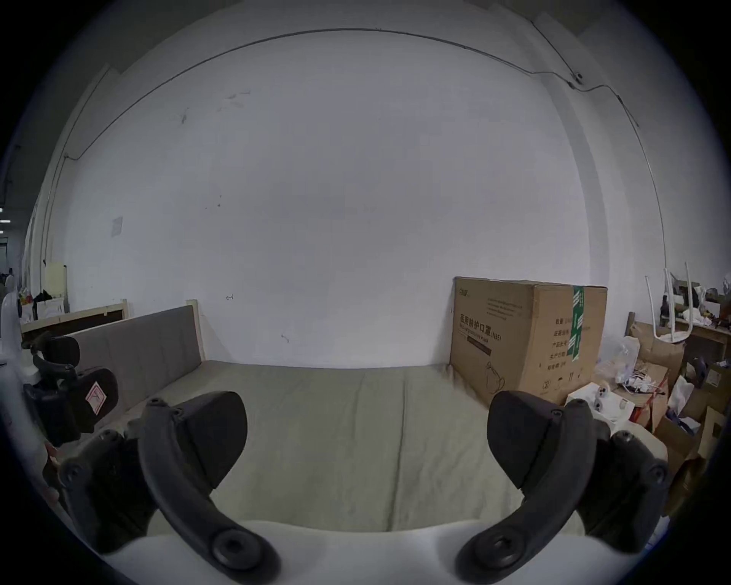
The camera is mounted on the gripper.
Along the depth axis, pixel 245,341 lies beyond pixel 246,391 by 29.8cm.
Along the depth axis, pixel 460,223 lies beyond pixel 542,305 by 56.5cm.
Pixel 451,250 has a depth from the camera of 110.2cm.
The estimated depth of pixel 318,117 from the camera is 99.5cm.
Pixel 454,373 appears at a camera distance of 101.7cm.
